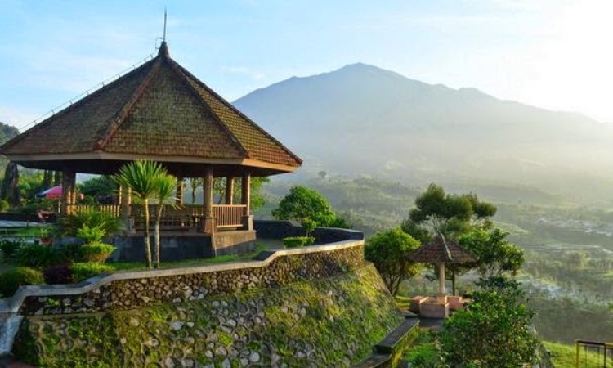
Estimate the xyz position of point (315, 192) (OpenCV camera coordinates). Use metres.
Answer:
(0.63, 0.57, 34.28)

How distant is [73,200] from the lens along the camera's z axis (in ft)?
58.9

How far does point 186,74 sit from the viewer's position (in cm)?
1994

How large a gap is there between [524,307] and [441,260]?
738 cm

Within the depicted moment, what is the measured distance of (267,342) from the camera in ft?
39.1

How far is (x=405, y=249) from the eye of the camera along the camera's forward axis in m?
24.0

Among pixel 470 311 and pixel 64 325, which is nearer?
pixel 64 325

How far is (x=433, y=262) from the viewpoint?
64.9 feet

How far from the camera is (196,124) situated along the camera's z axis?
16672 millimetres

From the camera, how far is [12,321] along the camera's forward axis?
9266 millimetres

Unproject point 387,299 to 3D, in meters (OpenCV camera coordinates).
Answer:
(2.82, 4.05, 18.05)

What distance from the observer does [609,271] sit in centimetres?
6744

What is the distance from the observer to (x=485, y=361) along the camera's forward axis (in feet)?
36.3

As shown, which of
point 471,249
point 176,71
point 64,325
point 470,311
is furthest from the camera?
point 471,249

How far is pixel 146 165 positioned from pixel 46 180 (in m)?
35.0

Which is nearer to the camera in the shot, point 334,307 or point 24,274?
point 24,274

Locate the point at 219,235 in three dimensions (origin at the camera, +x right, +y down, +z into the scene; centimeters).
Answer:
(-294, 175, 1742)

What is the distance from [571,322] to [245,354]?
40.8m

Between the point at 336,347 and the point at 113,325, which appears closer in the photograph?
the point at 113,325

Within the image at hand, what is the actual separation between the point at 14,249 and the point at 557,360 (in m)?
20.9

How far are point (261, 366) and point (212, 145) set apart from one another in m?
7.26

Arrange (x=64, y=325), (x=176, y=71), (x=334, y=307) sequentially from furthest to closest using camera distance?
(x=176, y=71) > (x=334, y=307) > (x=64, y=325)

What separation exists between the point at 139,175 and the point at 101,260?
2340 mm
